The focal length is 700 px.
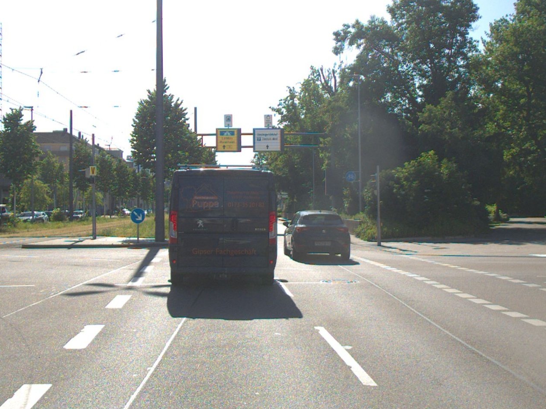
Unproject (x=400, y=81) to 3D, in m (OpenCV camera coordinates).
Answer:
(9.51, -8.79, 52.26)

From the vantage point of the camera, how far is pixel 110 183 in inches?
3002

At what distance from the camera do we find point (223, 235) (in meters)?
12.5

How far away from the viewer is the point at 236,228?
1241 cm

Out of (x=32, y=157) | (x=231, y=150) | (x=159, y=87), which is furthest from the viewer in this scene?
(x=231, y=150)

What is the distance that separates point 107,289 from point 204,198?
7.75 ft

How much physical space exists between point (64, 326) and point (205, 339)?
6.78ft

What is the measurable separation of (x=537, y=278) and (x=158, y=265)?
356 inches

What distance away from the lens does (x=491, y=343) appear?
25.7 feet

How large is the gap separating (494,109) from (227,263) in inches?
1789

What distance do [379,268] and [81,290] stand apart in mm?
7735

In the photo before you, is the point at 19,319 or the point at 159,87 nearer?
the point at 19,319

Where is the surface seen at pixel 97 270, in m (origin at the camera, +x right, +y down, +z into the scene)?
(-4.06, 1.46, 16.02)

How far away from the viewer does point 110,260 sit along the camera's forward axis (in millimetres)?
18867

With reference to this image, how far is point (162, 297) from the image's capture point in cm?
1137

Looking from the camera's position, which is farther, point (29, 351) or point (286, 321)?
point (286, 321)

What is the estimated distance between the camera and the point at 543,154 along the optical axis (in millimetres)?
56040

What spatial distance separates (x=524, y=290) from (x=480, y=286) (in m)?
0.88

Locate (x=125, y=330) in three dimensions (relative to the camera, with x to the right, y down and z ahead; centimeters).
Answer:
(-176, 144, 827)

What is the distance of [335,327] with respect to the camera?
347 inches

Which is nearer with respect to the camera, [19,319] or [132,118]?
[19,319]

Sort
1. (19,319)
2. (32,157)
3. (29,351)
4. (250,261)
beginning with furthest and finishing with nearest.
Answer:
(32,157), (250,261), (19,319), (29,351)

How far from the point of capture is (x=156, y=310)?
10.1 metres
